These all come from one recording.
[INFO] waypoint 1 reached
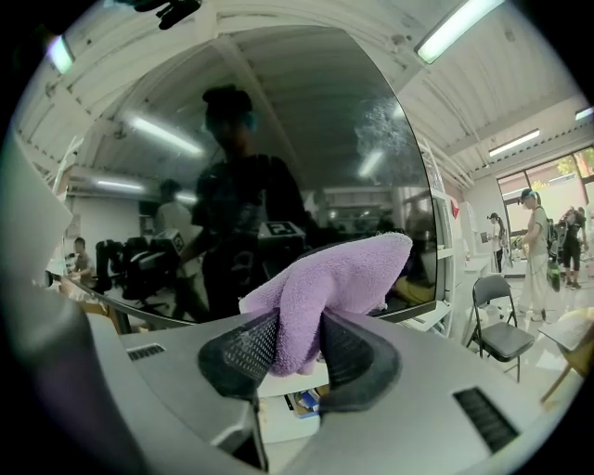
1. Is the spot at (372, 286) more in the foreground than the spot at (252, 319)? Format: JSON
{"answer": false}
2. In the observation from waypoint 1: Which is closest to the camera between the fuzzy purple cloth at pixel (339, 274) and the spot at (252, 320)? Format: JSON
{"answer": "spot at (252, 320)"}
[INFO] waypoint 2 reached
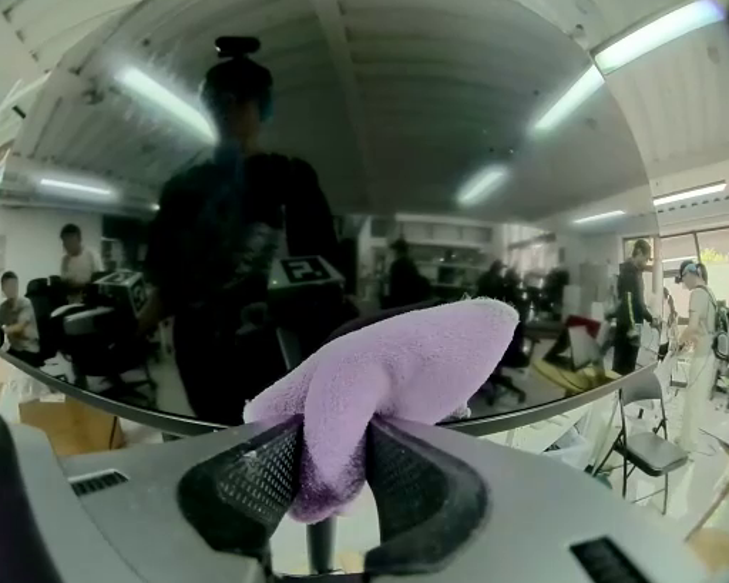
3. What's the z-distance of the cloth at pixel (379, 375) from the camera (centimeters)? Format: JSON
{"answer_cm": 9.4}
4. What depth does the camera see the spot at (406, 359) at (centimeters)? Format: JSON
{"answer_cm": 9.7}
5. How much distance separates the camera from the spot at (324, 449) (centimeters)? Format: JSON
{"answer_cm": 8.3}
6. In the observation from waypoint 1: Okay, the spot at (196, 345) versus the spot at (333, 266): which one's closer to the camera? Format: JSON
{"answer": "spot at (196, 345)"}
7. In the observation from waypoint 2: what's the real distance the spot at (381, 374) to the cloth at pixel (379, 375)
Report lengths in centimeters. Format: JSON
{"answer_cm": 0.1}
